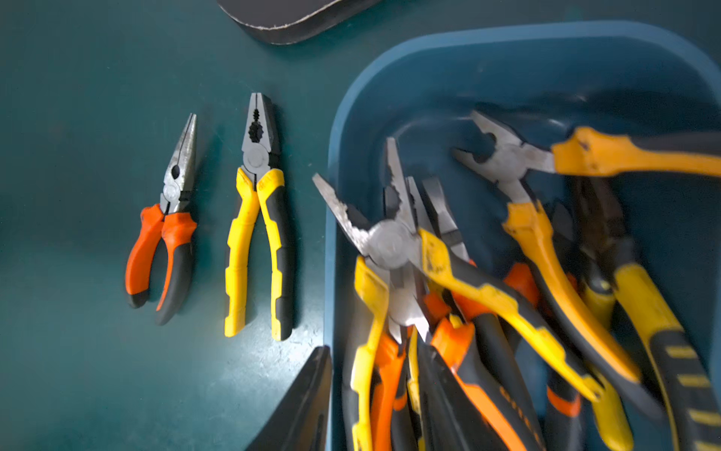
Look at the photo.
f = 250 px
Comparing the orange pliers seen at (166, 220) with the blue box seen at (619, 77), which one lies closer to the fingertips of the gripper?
the blue box
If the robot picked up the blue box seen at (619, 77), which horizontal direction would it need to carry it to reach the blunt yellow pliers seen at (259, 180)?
left
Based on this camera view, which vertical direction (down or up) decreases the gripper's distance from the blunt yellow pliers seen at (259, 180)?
up
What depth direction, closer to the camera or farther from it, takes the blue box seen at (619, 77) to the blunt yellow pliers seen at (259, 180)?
farther
